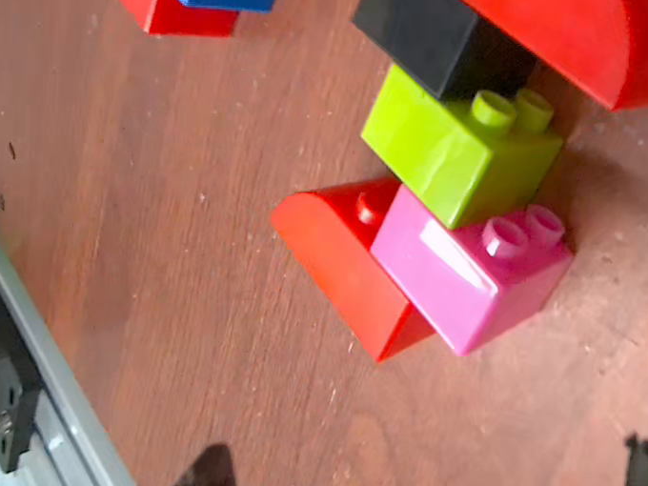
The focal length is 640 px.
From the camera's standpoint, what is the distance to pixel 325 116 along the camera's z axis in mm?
196

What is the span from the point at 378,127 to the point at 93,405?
262 mm

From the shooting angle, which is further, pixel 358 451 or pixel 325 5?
pixel 358 451

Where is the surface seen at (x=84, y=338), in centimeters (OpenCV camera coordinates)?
(-11.4, 4.0, 35.7)

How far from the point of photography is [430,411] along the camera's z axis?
0.19m

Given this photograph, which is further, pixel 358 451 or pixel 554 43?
pixel 358 451

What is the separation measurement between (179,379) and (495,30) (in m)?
0.21

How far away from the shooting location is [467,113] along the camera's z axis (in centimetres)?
13.0

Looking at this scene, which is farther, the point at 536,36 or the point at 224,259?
the point at 224,259

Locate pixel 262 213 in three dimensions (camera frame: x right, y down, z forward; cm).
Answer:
(-2.0, -1.1, 22.9)

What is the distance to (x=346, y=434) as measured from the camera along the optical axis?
215 millimetres

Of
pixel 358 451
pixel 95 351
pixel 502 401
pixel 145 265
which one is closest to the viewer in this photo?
pixel 502 401

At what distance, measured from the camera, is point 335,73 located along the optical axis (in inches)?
7.44

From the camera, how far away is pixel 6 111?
0.40 m

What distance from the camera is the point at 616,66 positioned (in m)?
0.10

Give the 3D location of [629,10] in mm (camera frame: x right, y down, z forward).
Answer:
(51, -36, 97)

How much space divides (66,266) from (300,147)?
19.8 centimetres

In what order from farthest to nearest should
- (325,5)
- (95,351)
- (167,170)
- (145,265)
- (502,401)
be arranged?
(95,351), (145,265), (167,170), (325,5), (502,401)

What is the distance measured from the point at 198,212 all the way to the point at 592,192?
0.16m

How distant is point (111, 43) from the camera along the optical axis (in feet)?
0.96

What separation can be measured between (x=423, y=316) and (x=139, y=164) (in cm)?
17.3

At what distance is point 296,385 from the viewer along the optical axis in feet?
0.76

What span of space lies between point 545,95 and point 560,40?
34 millimetres
